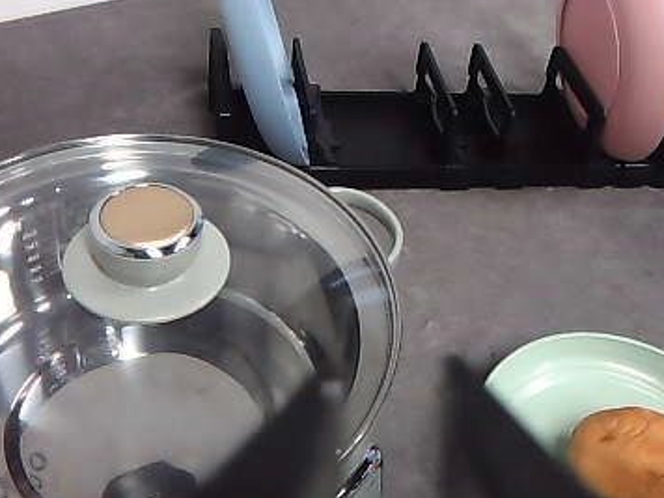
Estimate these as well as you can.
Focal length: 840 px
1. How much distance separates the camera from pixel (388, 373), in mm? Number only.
393
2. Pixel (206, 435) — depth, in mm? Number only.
474
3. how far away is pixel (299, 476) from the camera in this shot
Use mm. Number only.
94
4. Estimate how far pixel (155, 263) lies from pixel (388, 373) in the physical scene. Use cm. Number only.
12
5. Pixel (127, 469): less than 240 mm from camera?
Nope
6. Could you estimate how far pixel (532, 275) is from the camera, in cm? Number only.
65
